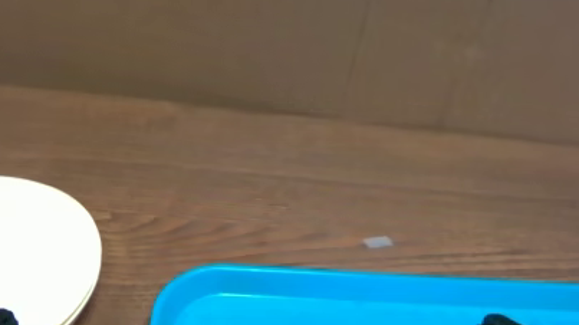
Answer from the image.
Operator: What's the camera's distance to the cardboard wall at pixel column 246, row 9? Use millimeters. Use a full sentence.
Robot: Measured from the camera, the cardboard wall at pixel column 246, row 9 is 550 millimeters away.
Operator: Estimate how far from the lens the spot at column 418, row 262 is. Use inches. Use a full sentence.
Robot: Along the camera's viewing axis, the spot at column 418, row 262 is 15.8 inches out.
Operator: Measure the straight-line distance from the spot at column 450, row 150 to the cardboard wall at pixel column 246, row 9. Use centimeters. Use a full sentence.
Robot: Measured in 3D, the distance from the spot at column 450, row 150 to the cardboard wall at pixel column 246, row 9 is 30.8 centimeters.
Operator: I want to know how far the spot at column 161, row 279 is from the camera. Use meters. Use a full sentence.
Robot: From where the picture was taken, the spot at column 161, row 279 is about 0.331 meters away.
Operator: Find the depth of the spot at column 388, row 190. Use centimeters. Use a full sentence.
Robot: The estimated depth of the spot at column 388, row 190 from the camera is 49.7 centimeters.
